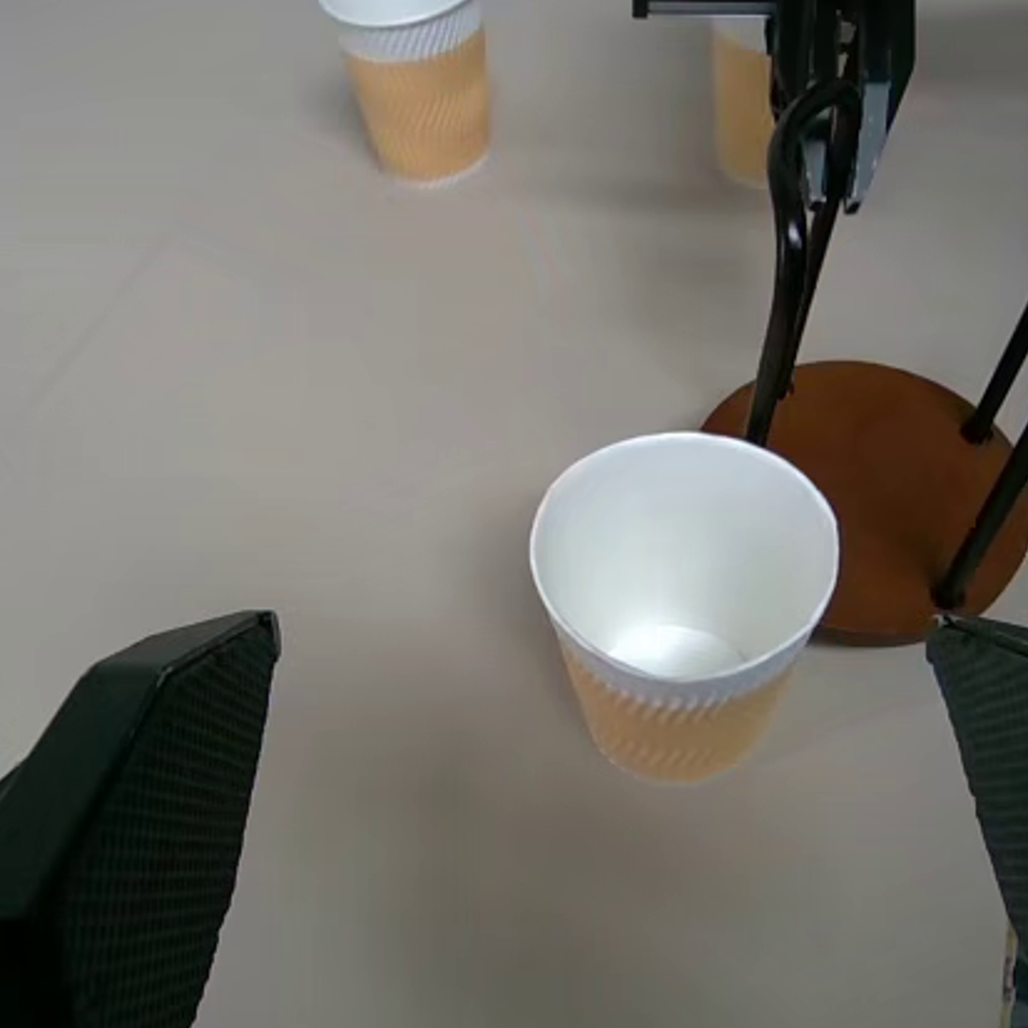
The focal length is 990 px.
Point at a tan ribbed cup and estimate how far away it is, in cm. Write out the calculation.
Location: (411, 33)
Opposite edges: (352, 80), (486, 67)
Size in the image = √((486 - 352)² + (80 - 67)²) = 135 px
Physical size ≈ 6.0 cm
Depth = focal length · physical size / size in the image = 990 · 6.0 / 135 = 44.0 cm
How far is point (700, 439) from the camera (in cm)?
24.7
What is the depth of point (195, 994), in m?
0.081
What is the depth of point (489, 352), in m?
0.400
